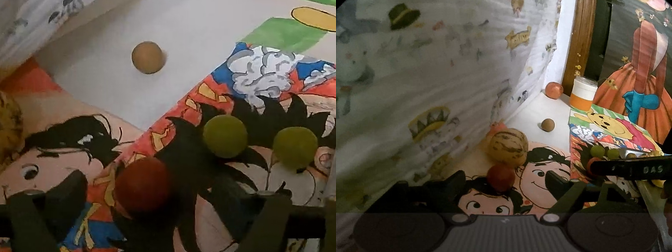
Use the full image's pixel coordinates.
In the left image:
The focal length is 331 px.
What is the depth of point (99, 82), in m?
0.28
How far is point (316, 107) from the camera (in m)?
0.20
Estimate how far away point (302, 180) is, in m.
0.16
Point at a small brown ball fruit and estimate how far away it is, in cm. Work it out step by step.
Position in the image: (149, 57)
Opposite edges: (136, 45), (160, 70)
Size in pixels = √((160 - 136)² + (70 - 45)²) = 35 px
Actual size ≈ 2.9 cm
Depth = focal length · actual size / size in pixels = 331 · 2.9 / 35 = 27.4 cm
